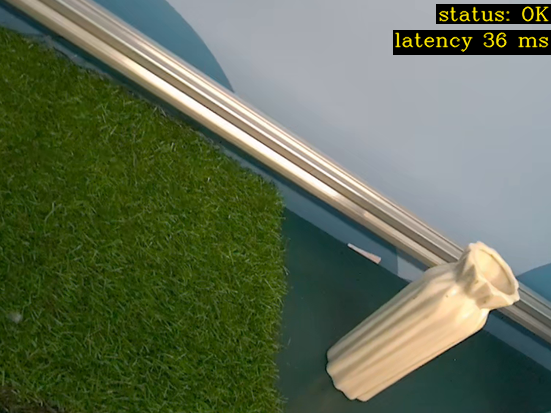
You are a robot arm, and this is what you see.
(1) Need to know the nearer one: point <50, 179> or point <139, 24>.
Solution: That would be point <50, 179>.
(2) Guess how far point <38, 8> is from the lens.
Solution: It's about 42.9 cm away.
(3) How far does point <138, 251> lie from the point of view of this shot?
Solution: 39.9 cm or so.
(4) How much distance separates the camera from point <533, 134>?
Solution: The camera is 49.3 cm from point <533, 134>.
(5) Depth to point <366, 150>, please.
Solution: The depth is 53.0 cm.
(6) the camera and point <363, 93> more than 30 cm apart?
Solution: Yes
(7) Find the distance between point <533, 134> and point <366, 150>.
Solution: approx 16.2 cm
